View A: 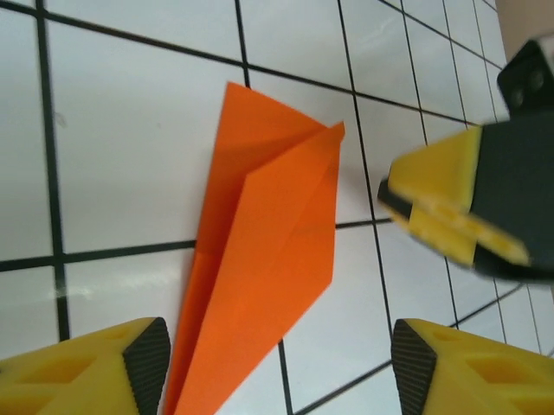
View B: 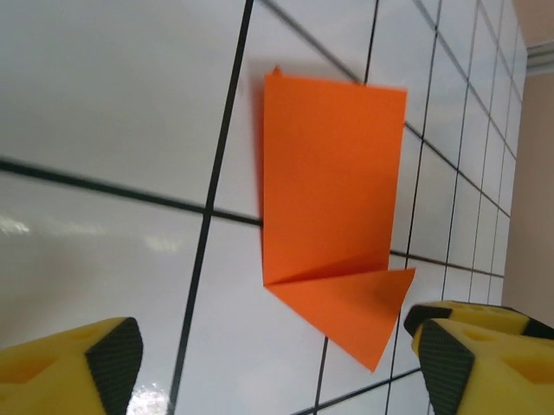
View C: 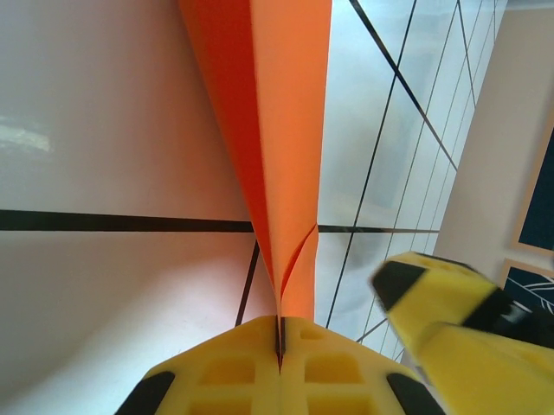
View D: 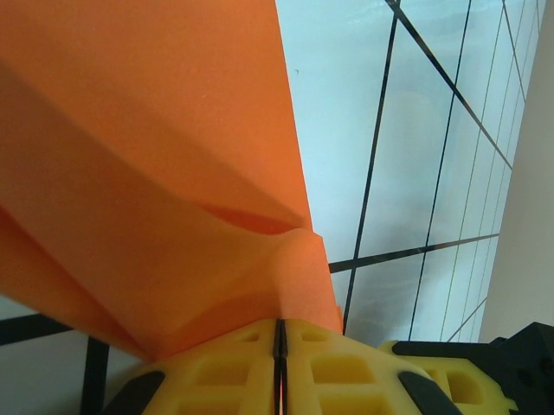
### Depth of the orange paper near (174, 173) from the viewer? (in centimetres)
The depth is 6.6 cm.

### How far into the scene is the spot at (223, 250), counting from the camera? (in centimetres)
Looks like 7.7 cm.

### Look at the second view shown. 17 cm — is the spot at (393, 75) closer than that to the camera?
No

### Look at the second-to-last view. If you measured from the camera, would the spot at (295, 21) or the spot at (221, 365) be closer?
The spot at (221, 365) is in front.

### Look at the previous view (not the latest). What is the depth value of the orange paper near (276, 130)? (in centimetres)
It's 10.7 cm away.

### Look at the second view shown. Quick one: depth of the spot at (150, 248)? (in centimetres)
Roughly 12.3 cm from the viewpoint.

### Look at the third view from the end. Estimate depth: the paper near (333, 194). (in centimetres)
18.7 cm.

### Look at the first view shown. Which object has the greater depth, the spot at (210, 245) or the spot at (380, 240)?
The spot at (380, 240) is further.

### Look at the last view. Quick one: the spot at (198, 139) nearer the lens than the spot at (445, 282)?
Yes

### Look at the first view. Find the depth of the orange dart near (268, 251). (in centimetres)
18.6 cm.

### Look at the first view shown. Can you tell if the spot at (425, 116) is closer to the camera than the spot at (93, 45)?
No

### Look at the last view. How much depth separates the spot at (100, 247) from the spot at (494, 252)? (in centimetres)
Depth difference is 45.5 cm.

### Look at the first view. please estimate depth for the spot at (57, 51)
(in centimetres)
Roughly 14.0 cm.

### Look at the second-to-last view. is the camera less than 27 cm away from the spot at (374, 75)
Yes

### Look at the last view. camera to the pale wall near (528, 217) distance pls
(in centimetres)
About 55.0 cm from the camera.

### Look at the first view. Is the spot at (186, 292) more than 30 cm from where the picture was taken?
No

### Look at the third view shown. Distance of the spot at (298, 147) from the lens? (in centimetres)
Depth: 12.2 cm.

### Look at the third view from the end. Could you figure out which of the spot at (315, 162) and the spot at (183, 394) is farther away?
The spot at (315, 162) is further away.

